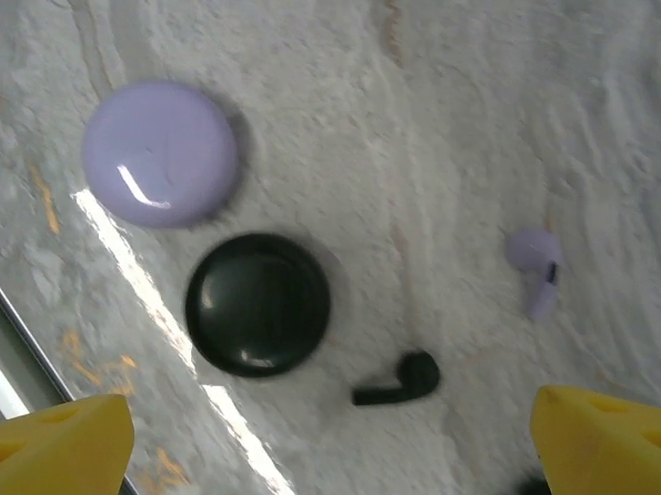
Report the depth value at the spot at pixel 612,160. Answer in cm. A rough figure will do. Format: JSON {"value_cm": 16}
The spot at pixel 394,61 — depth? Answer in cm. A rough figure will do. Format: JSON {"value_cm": 16}
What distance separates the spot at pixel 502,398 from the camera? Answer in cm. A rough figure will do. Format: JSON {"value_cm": 16}
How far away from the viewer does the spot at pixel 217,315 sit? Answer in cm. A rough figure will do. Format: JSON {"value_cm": 14}
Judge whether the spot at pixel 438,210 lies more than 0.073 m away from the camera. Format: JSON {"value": true}
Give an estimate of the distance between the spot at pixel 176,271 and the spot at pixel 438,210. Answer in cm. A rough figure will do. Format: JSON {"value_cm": 10}
